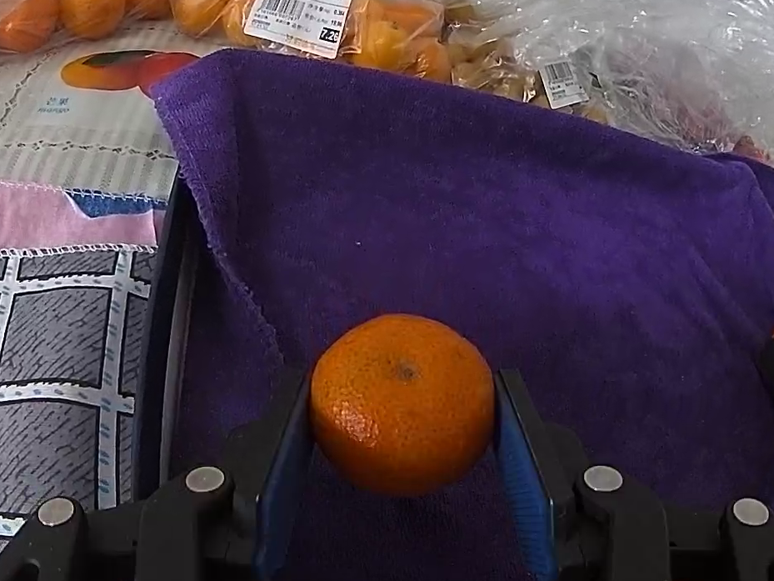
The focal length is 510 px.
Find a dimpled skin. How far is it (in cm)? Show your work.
Location: (399, 393)
Edge pixels: (310, 401), (493, 409)
Size in pixels = √((493 − 310)² + (409 − 401)²) = 183 px
Physical size ≈ 3.9 cm
Distance from the camera = focal length × physical size ÷ size in pixels = 510 × 3.9 ÷ 183 = 10.9 cm
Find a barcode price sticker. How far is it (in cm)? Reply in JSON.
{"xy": [302, 17], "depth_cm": 24.9}
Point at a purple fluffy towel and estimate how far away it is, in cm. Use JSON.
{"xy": [621, 268], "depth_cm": 22.7}
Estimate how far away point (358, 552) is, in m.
0.116
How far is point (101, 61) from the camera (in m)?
0.219
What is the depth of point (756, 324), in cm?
23.0
